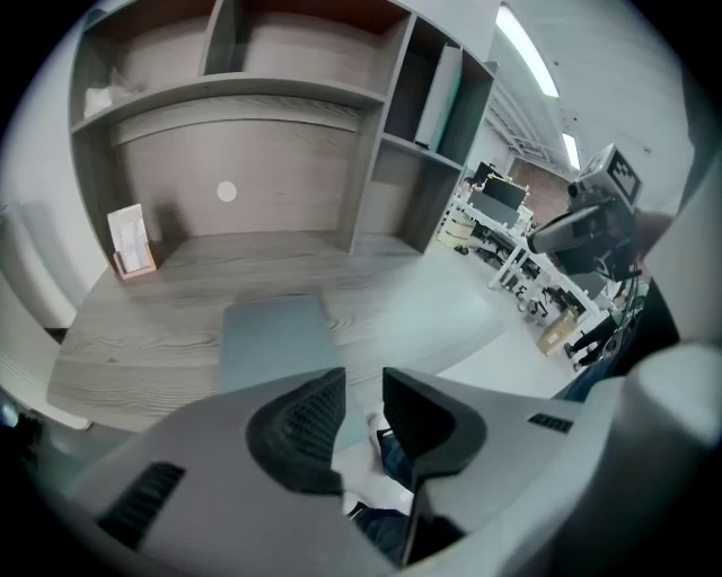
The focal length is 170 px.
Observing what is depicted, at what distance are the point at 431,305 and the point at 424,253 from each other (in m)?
0.235

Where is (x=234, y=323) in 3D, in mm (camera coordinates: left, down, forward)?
(190, 54, 213)

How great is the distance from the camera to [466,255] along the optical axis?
276.0 cm

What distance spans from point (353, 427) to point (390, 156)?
1.906 feet

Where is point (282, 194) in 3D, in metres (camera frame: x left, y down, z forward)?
(0.203, -0.236, 0.375)

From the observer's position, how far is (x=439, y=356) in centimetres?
26.3

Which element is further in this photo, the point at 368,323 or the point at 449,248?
the point at 449,248

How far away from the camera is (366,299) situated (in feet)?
1.056

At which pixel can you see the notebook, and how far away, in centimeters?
[274,336], 21.8 centimeters

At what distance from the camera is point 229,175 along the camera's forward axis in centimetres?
28.9

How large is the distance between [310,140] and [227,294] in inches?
14.80

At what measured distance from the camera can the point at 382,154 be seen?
0.390m

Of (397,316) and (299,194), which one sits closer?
(397,316)

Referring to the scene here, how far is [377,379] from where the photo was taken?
0.705ft

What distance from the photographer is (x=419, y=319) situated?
31.5cm

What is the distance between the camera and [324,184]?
39.8cm

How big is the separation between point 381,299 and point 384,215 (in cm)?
32.8

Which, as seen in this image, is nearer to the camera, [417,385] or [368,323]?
[417,385]
